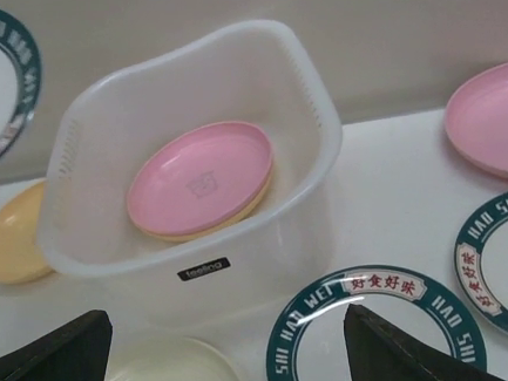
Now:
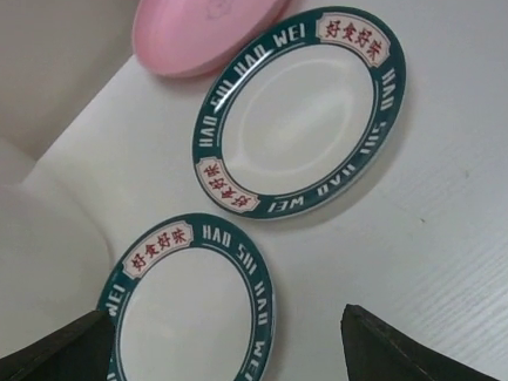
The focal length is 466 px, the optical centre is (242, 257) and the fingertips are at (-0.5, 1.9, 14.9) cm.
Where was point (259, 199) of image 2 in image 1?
[501, 311]
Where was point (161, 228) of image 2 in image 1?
[396, 271]
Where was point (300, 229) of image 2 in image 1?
out of view
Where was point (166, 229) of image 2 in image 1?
[400, 275]
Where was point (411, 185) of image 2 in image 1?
out of view
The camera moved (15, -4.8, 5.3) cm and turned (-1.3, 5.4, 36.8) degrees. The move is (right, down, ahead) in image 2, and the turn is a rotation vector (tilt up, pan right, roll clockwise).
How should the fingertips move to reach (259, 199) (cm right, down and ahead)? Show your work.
In image 1: (501, 311)
Lens distortion: small
With the camera's turn undone = (501, 311) rotated by (1.3, -5.4, -36.8) degrees = (428, 154)
Disparity in x = 428 - 259 = 169 px
Pixels from centre = 428 - 242 = 186 px
Depth = (focal length * move right - pixels from centre * move ahead) / disparity = (466 * 15 - 186 * 5.3) / 169 = (6990 - 985.8) / 169 = 6004.2 / 169 = 35.5 cm
Right of the camera = (x - centre x) * depth / focal length = (259 - 242) * 35.5 / 466 = 1.3 cm
Down from the camera = (y - centre y) * depth / focal length = (199 - 257) * 35.5 / 466 = -4.4 cm
From the fingertips = (right, down, depth) - fingertips = (1.3, -4.4, 35.5) - (-0.5, 1.9, 14.9) = (1.8, -6.3, 20.6) cm
Would closing now pinch that exact spot? no
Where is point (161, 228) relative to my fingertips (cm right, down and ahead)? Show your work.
In image 1: (396, 271)
Lens distortion: small
With the camera's turn undone = (396, 271) rotated by (1.3, -5.4, -36.8) degrees = (327, 182)
Disparity in x = 327 - 161 = 166 px
Pixels from centre = 327 - 242 = 85 px
Depth = (focal length * move right - pixels from centre * move ahead) / disparity = (466 * 15 - 85 * 5.3) / 166 = (6990 - 450.5) / 166 = 6539.5 / 166 = 39.4 cm
Right of the camera = (x - centre x) * depth / focal length = (161 - 242) * 39.4 / 466 = -6.8 cm
Down from the camera = (y - centre y) * depth / focal length = (228 - 257) * 39.4 / 466 = -2.5 cm
From the fingertips = (right, down, depth) - fingertips = (-6.8, -2.5, 39.4) - (-0.5, 1.9, 14.9) = (-6.3, -4.4, 24.5) cm
Would closing now pinch that exact spot? no
